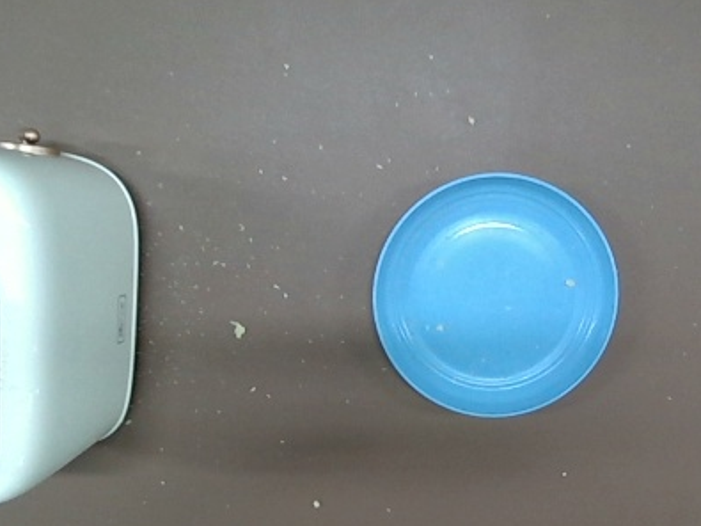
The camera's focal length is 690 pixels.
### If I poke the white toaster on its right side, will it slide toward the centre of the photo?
No.

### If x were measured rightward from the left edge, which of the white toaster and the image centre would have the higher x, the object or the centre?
The centre.

